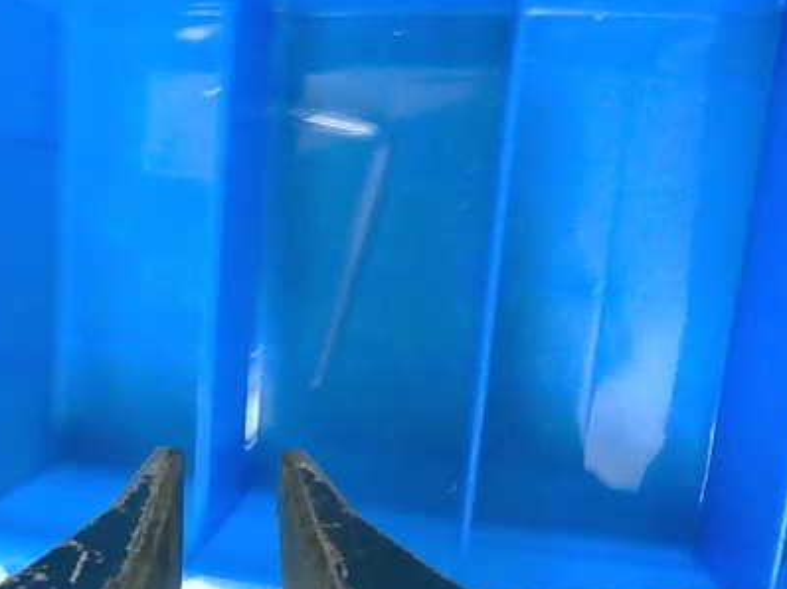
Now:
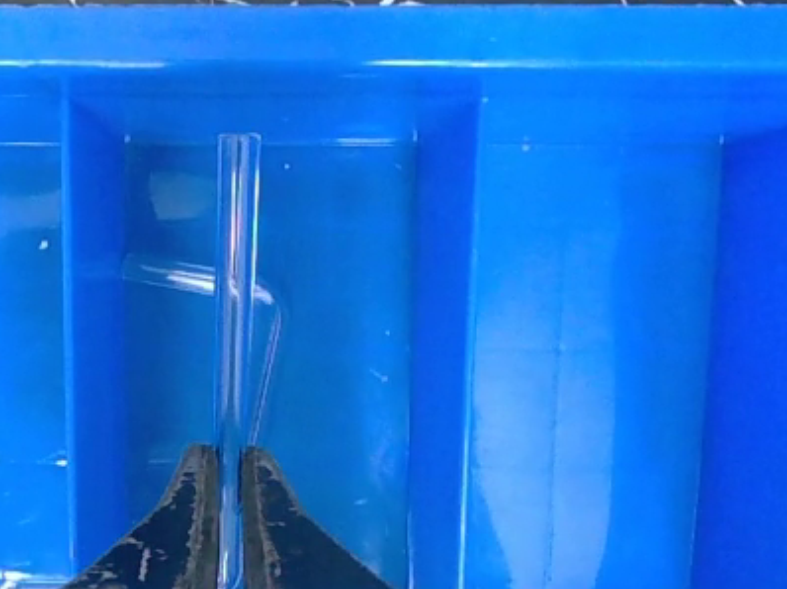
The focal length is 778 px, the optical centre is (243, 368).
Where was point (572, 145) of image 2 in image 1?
[642, 13]
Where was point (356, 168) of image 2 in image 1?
[456, 33]
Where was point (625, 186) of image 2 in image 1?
[688, 49]
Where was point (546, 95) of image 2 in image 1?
out of view
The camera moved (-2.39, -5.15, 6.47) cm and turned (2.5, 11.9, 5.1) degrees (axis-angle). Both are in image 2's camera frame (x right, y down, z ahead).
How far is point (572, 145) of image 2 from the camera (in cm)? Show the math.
Same point in image 1: (642, 13)
Lens distortion: small
Corrected for the turn = (642, 13) rotated by (-2.5, -11.9, -5.1) degrees = (422, 53)
Parallax in x = 422 − 572 = -150 px
Pixels from centre = 422 − 243 = 179 px
Depth = (focal length × move right − pixels from centre × move ahead) ÷ parallax = (778 × (-2.39) − 179 × 6.47) ÷ (-150) = (-1859.42 − 1158.13) ÷ (-150) = -3017.55 ÷ (-150) = 20.1 cm
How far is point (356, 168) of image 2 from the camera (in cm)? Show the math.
Same point in image 1: (456, 33)
Lens distortion: small
Corrected for the turn = (456, 33) rotated by (-2.5, -11.9, -5.1) degrees = (260, 72)
Parallax in x = 260 − 356 = -96 px
Pixels from centre = 260 − 243 = 17 px
Depth = (focal length × move right − pixels from centre × move ahead) ÷ parallax = (778 × (-2.39) − 17 × 6.47) ÷ (-96) = (-1859.42 − 109.99) ÷ (-96) = -1969.41 ÷ (-96) = 20.5 cm
